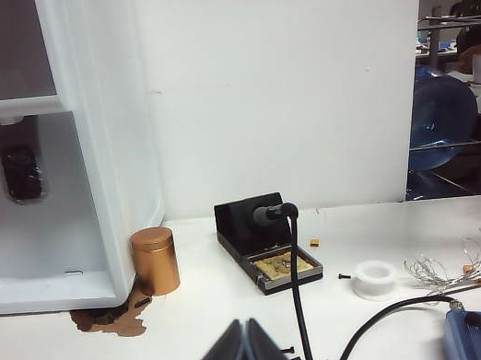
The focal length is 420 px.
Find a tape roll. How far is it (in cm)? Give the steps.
Pixel: (373, 281)
Edge pixels: (352, 280), (394, 280)
Size in pixels = 394 - 352 = 42 px
Real size ≈ 4.2 cm
Distance = focal length * real size / size in pixels = 420 * 4.2 / 42 = 42.0 cm
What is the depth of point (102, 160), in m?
0.399
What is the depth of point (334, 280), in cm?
47.1
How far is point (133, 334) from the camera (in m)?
0.408
